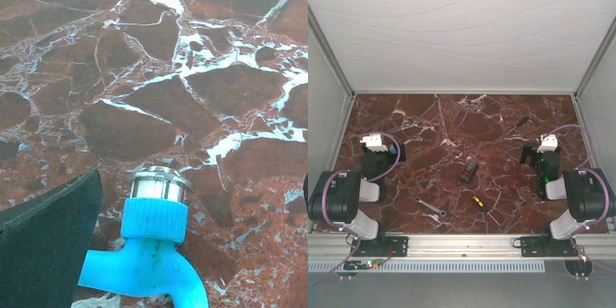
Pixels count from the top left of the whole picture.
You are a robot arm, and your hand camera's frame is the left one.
Aligning the TCP with the blue plastic tap at (x=149, y=248) requires a shift to the left.
The photo places the blue plastic tap at (x=149, y=248) at a depth of 18.3 centimeters.
